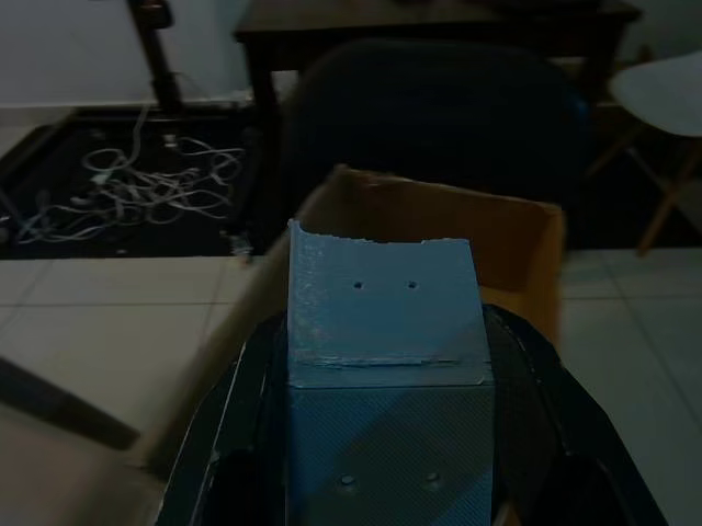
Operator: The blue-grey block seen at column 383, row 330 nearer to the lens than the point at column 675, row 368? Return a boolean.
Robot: True
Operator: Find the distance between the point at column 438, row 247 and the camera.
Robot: The depth is 10.7 centimeters.
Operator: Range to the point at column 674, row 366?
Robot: About 105.1 centimeters.
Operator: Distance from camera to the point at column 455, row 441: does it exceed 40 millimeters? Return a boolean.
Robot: True
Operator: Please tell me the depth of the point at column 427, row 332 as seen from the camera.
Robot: Roughly 9.1 centimeters from the viewpoint.
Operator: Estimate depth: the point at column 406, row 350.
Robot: Maybe 8.8 centimeters.
